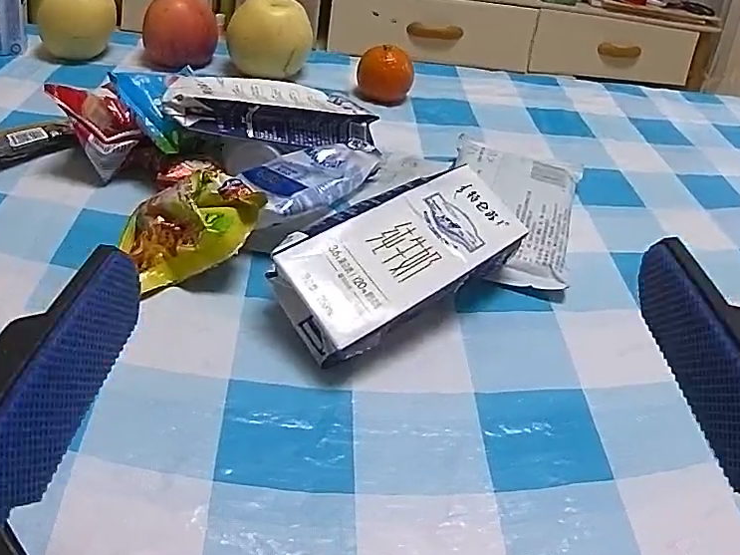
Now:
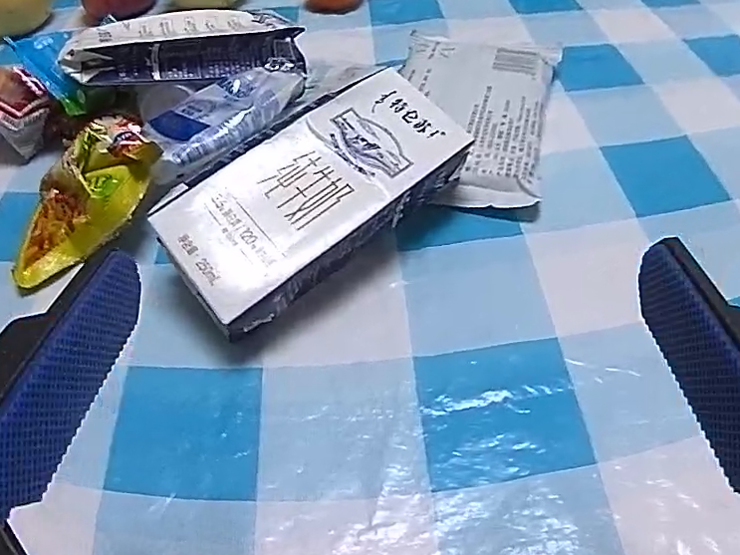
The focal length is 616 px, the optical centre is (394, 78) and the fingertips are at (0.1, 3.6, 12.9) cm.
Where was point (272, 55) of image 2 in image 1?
[351, 135]
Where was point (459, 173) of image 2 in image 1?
[510, 257]
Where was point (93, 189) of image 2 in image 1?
[207, 223]
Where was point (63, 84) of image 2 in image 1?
[161, 123]
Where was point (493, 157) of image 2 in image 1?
[533, 248]
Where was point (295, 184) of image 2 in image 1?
[396, 246]
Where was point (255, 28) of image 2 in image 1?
[337, 109]
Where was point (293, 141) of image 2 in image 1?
[394, 212]
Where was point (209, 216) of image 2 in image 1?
[327, 262]
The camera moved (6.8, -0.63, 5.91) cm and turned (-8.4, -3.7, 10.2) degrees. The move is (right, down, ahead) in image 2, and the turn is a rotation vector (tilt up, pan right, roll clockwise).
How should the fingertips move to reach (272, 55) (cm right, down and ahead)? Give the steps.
Match in image 1: (351, 135)
Lens distortion: small
Corrected for the turn = (351, 135) rotated by (8.4, 3.7, -10.2) degrees = (393, 48)
Parallax in x = 393 − 272 = 121 px
Pixels from centre = 393 − 394 = -1 px
Depth = (focal length × move right − pixels from centre × move ahead) / parallax = (616 × 6.8 − (-1) × 5.91) / 121 = (4188.8 − (-5.91)) / 121 = 4194.71 / 121 = 34.7 cm
Right of the camera = (x − centre x) × depth / focal length = (272 − 394) × 34.7 / 616 = -6.9 cm
Down from the camera = (y − centre y) × depth / focal length = (55 − 78) × 34.7 / 616 = -1.3 cm
From the fingertips = (right, down, depth) − fingertips = (-6.9, -1.3, 34.7) − (0.1, 3.6, 12.9) = (-7.0, -4.9, 21.8) cm
Between the fingers? no
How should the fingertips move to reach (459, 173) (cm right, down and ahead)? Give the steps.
Match in image 1: (510, 257)
Lens distortion: small
Corrected for the turn = (510, 257) rotated by (8.4, 3.7, -10.2) degrees = (569, 139)
Parallax in x = 569 − 459 = 110 px
Pixels from centre = 569 − 394 = 175 px
Depth = (focal length × move right − pixels from centre × move ahead) / parallax = (616 × 6.8 − 175 × 5.91) / 110 = (4188.8 − 1034.25) / 110 = 3154.55 / 110 = 28.7 cm
Right of the camera = (x − centre x) × depth / focal length = (459 − 394) × 28.7 / 616 = 3.0 cm
Down from the camera = (y − centre y) × depth / focal length = (173 − 78) × 28.7 / 616 = 4.4 cm
From the fingertips = (right, down, depth) − fingertips = (3.0, 4.4, 28.7) − (0.1, 3.6, 12.9) = (2.9, 0.8, 15.8) cm
Between the fingers? no
